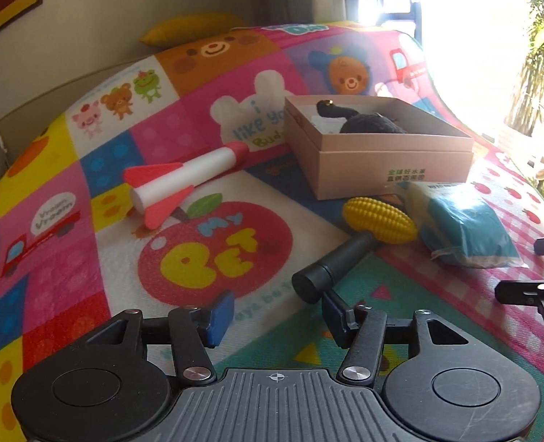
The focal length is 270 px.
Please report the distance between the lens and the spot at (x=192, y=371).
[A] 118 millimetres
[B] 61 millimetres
B
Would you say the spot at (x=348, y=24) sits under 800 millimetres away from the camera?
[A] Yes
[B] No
A
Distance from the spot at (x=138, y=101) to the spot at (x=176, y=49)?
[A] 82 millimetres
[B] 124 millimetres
B
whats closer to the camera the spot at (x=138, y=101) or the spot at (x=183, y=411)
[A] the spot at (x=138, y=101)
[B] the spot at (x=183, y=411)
B
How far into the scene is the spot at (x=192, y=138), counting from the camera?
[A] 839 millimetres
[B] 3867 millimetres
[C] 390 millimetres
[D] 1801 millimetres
C
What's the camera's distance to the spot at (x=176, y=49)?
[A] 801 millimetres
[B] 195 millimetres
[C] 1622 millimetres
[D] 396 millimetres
D
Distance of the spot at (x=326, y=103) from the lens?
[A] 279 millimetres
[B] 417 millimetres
A
